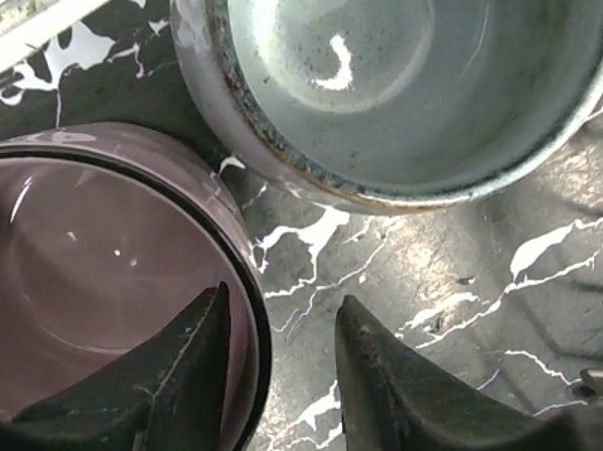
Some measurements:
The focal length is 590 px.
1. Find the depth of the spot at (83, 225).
Roughly 180 mm.
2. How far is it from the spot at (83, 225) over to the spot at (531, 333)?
Roughly 168 mm.
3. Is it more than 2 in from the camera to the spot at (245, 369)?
Yes.
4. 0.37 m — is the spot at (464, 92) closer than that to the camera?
Yes.
